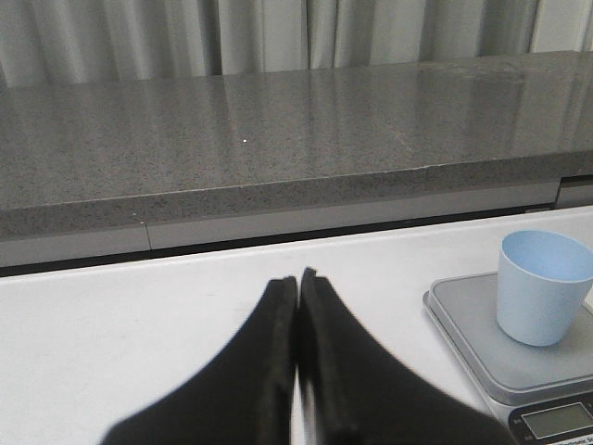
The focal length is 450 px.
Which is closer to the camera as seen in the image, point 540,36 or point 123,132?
point 123,132

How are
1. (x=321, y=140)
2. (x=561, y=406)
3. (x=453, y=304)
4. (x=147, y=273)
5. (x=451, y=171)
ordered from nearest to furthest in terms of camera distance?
(x=561, y=406) < (x=453, y=304) < (x=147, y=273) < (x=451, y=171) < (x=321, y=140)

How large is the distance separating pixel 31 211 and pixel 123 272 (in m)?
0.127

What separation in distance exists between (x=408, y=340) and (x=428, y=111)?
0.474 meters

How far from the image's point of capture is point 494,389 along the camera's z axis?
379 millimetres

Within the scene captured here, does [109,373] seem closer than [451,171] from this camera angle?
Yes

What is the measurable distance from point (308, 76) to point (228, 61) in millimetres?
203

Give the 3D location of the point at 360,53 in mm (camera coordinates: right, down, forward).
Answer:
(166, -389, 1193)

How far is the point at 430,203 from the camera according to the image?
64.7 cm

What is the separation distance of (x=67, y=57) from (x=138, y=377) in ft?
2.882

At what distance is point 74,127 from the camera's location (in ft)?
2.608

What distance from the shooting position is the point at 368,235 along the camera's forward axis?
63.7cm

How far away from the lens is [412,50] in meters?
1.189

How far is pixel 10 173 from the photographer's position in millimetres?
626

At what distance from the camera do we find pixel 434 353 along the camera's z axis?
17.73 inches

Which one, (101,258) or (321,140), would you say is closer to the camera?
(101,258)

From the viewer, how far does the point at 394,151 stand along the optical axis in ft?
2.139

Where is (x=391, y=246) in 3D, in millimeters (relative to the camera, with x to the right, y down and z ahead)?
(127, 60, 613)

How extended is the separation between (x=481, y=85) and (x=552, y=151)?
361 mm

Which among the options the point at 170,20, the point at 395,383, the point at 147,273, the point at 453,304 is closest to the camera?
the point at 395,383

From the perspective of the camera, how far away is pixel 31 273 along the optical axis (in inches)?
23.25

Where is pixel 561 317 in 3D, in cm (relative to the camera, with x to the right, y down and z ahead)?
(21.8, 9.6, 37.9)

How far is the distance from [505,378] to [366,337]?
35.5 centimetres
